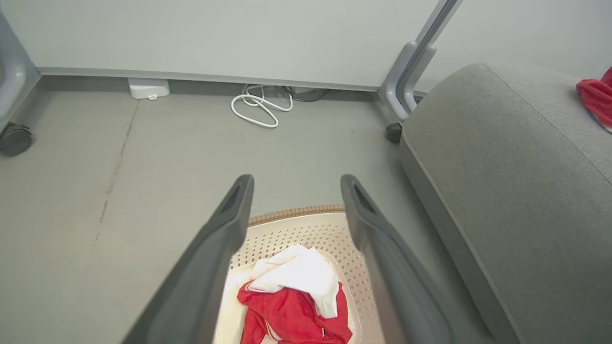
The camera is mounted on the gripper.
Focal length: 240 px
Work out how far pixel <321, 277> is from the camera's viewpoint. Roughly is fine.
0.34 m
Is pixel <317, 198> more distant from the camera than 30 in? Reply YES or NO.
NO
